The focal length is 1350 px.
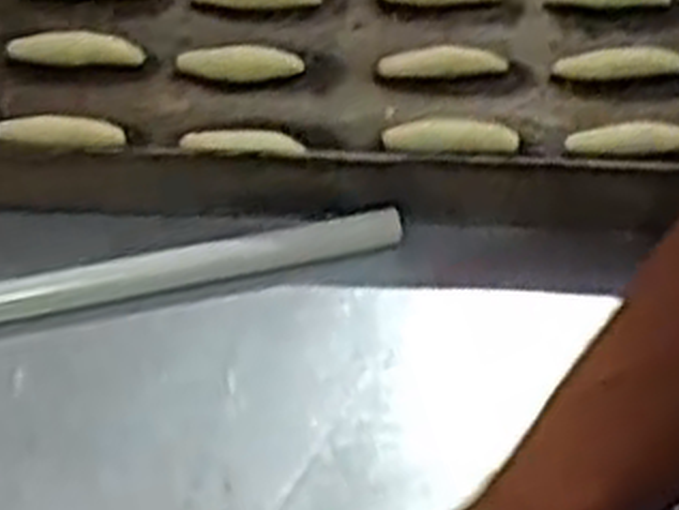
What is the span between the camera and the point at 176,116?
2.508ft

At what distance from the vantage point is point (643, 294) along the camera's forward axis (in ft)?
1.722

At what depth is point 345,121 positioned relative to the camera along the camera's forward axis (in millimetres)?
774

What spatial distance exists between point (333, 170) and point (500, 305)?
4.43 inches

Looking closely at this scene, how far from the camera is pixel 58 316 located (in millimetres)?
688

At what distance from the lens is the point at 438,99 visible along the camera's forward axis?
80.2cm

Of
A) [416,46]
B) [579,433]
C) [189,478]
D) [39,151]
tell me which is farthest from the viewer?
[416,46]

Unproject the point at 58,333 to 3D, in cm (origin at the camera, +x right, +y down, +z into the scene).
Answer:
(-14.3, 4.0, 68.4)

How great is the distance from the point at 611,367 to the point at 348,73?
321 millimetres

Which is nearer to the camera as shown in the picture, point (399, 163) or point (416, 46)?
point (399, 163)

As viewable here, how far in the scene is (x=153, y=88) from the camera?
30.91 inches

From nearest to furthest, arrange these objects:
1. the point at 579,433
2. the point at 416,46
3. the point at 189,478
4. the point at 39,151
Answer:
the point at 579,433 → the point at 189,478 → the point at 39,151 → the point at 416,46

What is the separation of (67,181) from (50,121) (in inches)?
2.28

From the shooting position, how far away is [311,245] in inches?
28.32

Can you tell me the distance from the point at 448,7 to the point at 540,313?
0.234 metres

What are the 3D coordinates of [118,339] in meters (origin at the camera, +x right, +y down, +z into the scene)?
(-0.113, 0.043, 0.684)

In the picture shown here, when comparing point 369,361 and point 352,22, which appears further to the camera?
point 352,22

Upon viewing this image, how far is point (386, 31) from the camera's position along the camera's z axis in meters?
0.825

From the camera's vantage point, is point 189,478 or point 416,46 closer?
point 189,478

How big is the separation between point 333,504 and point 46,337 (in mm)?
170

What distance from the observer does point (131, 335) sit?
686mm

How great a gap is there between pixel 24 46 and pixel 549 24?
12.72 inches

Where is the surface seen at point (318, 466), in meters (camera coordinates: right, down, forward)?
(-0.010, 0.102, 0.653)
